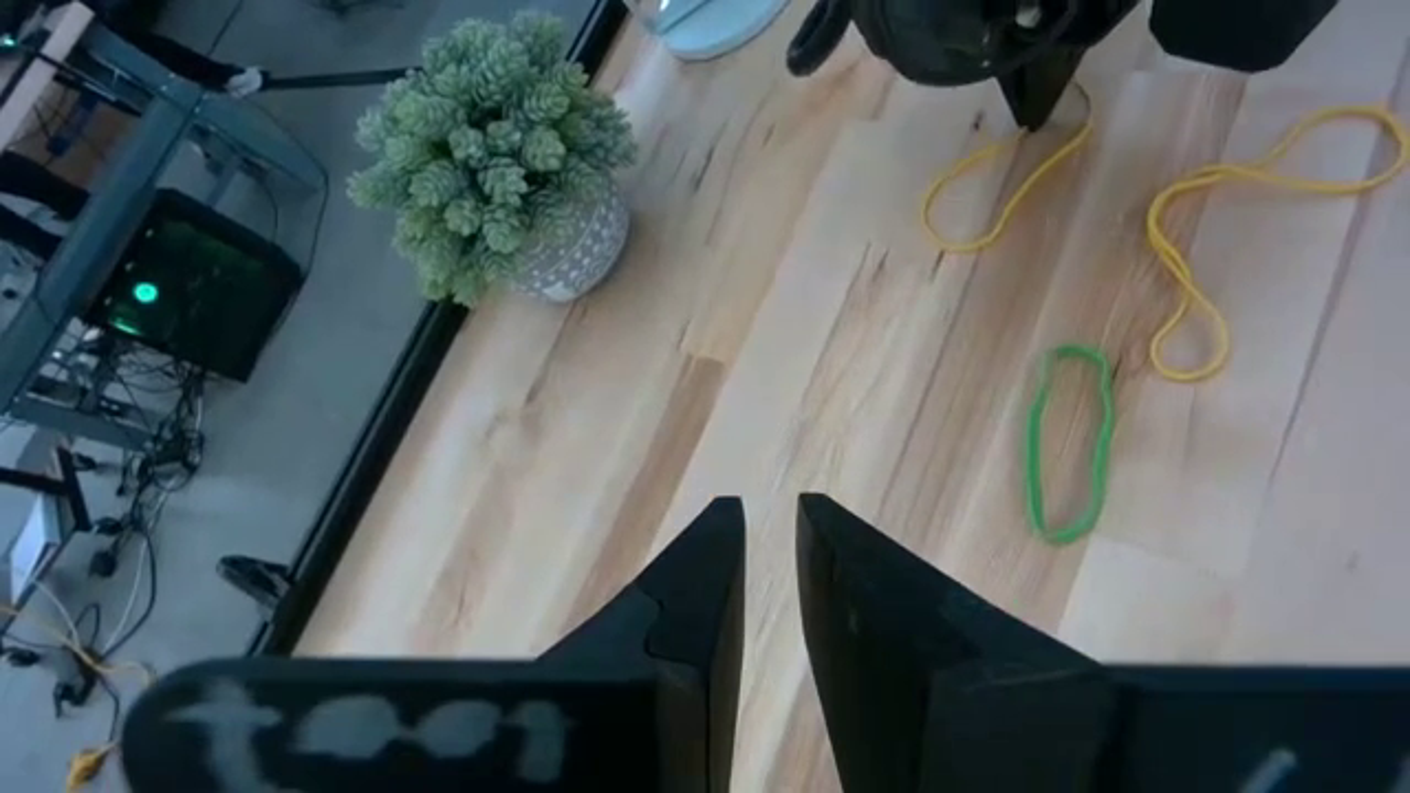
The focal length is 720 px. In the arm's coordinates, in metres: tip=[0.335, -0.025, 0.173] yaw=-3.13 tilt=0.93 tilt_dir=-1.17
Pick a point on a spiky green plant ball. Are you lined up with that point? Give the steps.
Spiky green plant ball: pixel (492, 133)
Where the gripper would land if lowered straight down: (975, 671)
Offset right in the image: about -0.164 m
Offset up in the image: about 0.239 m
Image right, in the arm's axes = (cos(yaw), sin(yaw)) = (cos(-3.13), sin(-3.13)) = (-1.000, -0.012)
Image up, in the arm's axes = (-sin(yaw), cos(yaw)) = (0.012, -1.000)
Move = offset right * image right + offset up * image up = -0.164 * (-1.000, -0.012) + 0.239 * (0.012, -1.000) = (0.167, -0.237) m
Goal = tip + move = (0.335, -0.025) + (0.167, -0.237) = (0.502, -0.262) m
Distance to move = sqrt(0.167^2 + (-0.237)^2) = 0.290 m
Lined up (within 0.02 m)? 0.290 >= 0.02, so no
